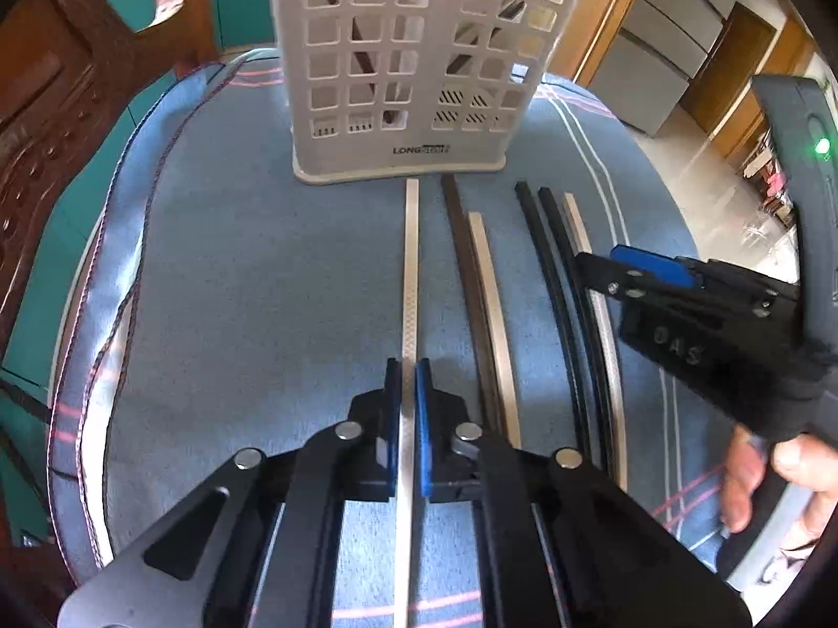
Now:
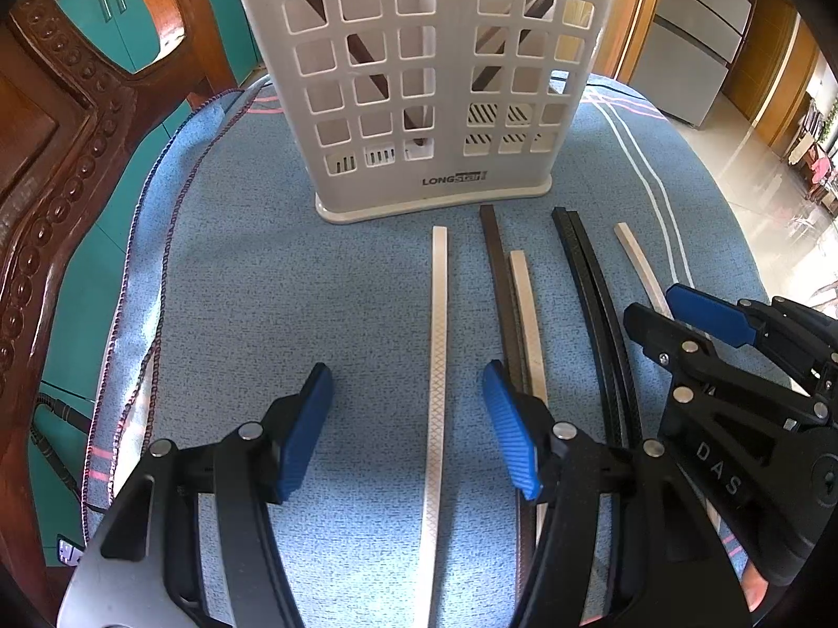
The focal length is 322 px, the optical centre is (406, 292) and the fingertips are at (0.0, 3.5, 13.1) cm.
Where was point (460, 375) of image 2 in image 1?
[426, 315]
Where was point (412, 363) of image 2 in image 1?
[384, 304]
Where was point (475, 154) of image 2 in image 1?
[441, 129]
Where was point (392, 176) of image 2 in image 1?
[368, 142]
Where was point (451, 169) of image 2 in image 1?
[419, 140]
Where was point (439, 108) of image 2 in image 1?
[416, 85]
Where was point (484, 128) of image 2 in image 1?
[453, 107]
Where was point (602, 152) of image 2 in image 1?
[553, 140]
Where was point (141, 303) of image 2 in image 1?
[117, 256]
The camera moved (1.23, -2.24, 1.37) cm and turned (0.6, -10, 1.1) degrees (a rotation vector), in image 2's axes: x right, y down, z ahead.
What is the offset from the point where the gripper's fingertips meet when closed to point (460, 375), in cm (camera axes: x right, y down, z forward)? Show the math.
In image 1: (426, 315)
Lens distortion: small
Corrected for the turn = (426, 315) rotated by (-0.6, 10, -1.1) degrees = (484, 318)
Disparity in y = 318 − 375 = -57 px
Pixels from centre = 318 − 292 = 26 px
Depth = (focal length × move down − pixels from centre × move ahead) ÷ disparity = (322 × (-2.24) − 26 × 1.37) ÷ (-57) = (-721.28 − 35.62) ÷ (-57) = -756.9 ÷ (-57) = 13.3 cm
Right of the camera = (x − centre x) × depth ÷ focal length = (460 − 406) × 13.3 ÷ 322 = 2.2 cm
Down from the camera = (y − centre y) × depth ÷ focal length = (375 − 292) × 13.3 ÷ 322 = 3.4 cm
From the fingertips = (right, down, depth) − fingertips = (2.2, 3.4, 13.3) − (0.0, 3.5, 13.1) = (2.2, -0.1, 0.2) cm
Is that point where the fingertips would close? maybe
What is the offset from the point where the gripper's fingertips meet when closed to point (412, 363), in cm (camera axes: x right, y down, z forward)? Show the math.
In image 1: (384, 304)
Lens distortion: small
Corrected for the turn = (384, 304) rotated by (-0.6, 10, -1.1) degrees = (441, 307)
Disparity in y = 307 − 363 = -56 px
Pixels from centre = 307 − 292 = 15 px
Depth = (focal length × move down − pixels from centre × move ahead) ÷ disparity = (322 × (-2.24) − 15 × 1.37) ÷ (-56) = (-721.28 − 20.55) ÷ (-56) = -741.83 ÷ (-56) = 13.2 cm
Right of the camera = (x − centre x) × depth ÷ focal length = (412 − 406) × 13.2 ÷ 322 = 0.2 cm
Down from the camera = (y − centre y) × depth ÷ focal length = (363 − 292) × 13.2 ÷ 322 = 2.9 cm
From the fingertips = (right, down, depth) − fingertips = (0.2, 2.9, 13.2) − (0.0, 3.5, 13.1) = (0.2, -0.6, 0.1) cm
Is that point where the fingertips would close? yes
